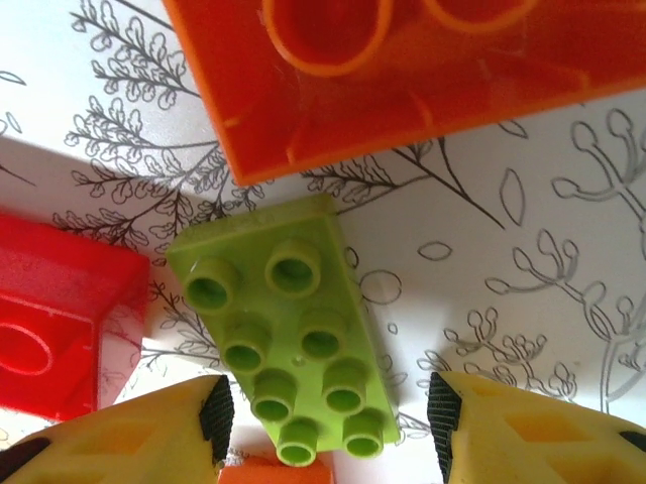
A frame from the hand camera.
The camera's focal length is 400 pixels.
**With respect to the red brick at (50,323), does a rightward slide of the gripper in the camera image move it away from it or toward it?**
away from it

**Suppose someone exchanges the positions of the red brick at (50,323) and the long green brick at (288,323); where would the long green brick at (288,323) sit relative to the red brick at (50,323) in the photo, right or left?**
left

